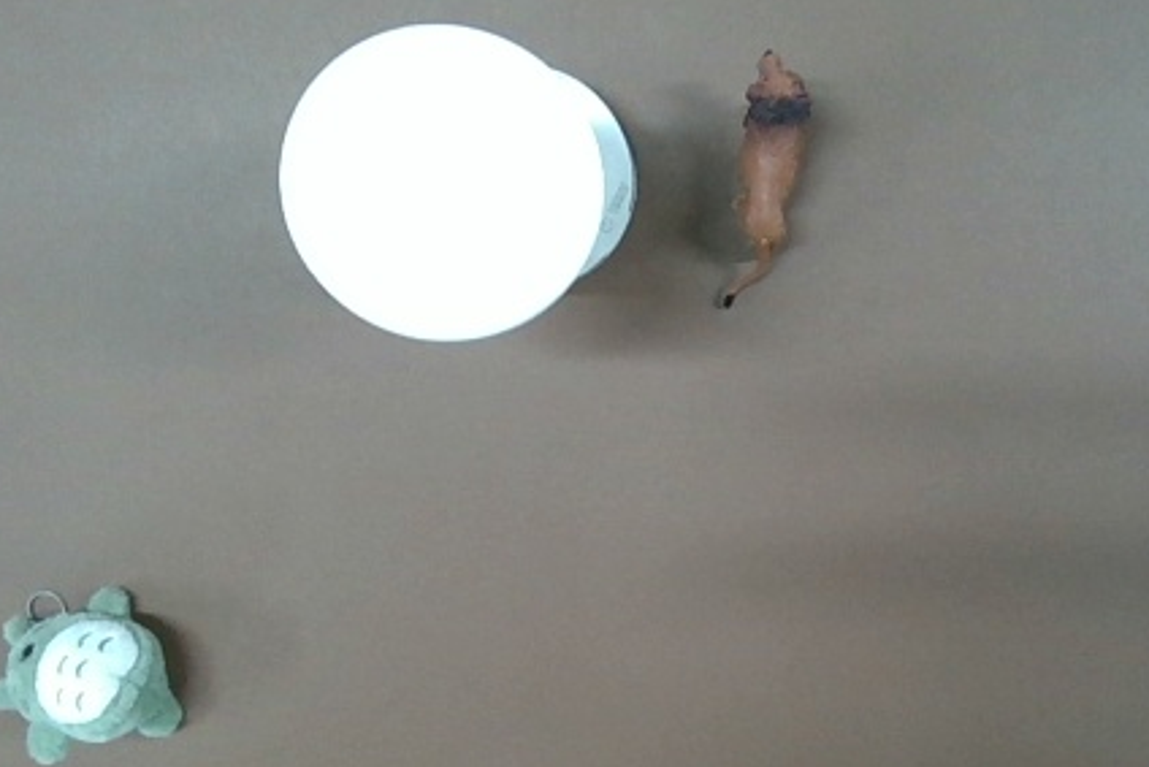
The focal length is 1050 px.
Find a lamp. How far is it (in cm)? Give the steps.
Pixel: (459, 177)
Opposite edges: (330, 62), (562, 294)
Apparent size = sqrt((562 - 330)**2 + (294 - 62)**2) = 328 px
True size ~ 11.4 cm
Depth = focal length * true size / apparent size = 1050 * 11.4 / 328 = 36.5 cm
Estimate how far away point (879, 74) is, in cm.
57.7
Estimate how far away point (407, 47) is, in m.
0.370
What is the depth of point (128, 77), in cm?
58.6
